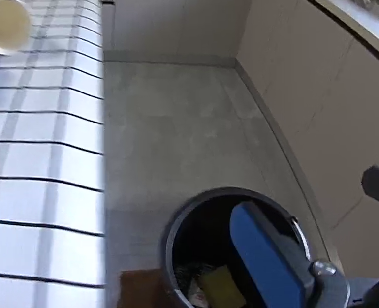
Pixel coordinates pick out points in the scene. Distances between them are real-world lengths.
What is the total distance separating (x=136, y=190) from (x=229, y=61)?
125.2 centimetres

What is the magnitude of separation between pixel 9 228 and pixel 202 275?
47.3cm

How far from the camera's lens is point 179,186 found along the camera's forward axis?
1324 mm

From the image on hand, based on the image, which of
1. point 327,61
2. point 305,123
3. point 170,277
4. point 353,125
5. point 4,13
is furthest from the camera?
point 305,123

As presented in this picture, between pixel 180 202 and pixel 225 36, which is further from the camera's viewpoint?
pixel 225 36

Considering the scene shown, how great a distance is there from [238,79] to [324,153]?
3.104 ft

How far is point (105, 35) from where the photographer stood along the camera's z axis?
5.591 ft

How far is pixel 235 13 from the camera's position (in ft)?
5.869

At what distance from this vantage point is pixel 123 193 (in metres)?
1.220

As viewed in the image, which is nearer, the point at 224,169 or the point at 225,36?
the point at 224,169

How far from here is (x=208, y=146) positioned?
5.025 feet

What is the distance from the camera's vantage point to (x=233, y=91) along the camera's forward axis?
1917 millimetres

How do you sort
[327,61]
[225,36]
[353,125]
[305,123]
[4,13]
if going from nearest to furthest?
[4,13] → [353,125] → [327,61] → [305,123] → [225,36]

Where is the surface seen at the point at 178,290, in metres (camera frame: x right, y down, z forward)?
(-0.004, 0.175, 0.363)

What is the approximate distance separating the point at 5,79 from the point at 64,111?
0.088 m

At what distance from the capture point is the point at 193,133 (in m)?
1.571

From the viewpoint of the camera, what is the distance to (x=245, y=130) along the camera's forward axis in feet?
5.511

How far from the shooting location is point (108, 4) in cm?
155.2

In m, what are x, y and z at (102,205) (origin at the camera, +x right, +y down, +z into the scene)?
(-0.064, 0.040, 0.217)

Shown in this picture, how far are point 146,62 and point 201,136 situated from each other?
0.718 m

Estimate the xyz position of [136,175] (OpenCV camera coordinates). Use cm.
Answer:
(-23.0, 9.4, 130.4)

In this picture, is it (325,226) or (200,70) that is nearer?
(325,226)

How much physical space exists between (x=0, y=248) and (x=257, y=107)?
182.3cm
